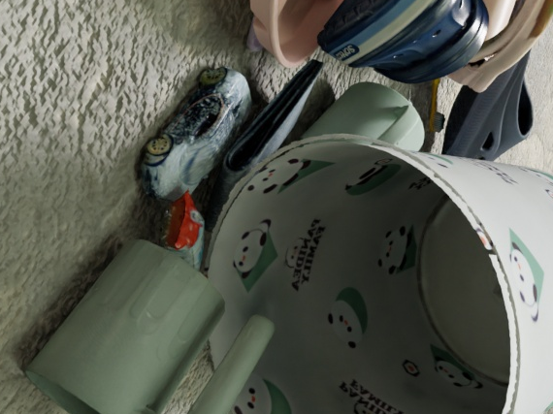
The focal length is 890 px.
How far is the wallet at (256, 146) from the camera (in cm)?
64.7
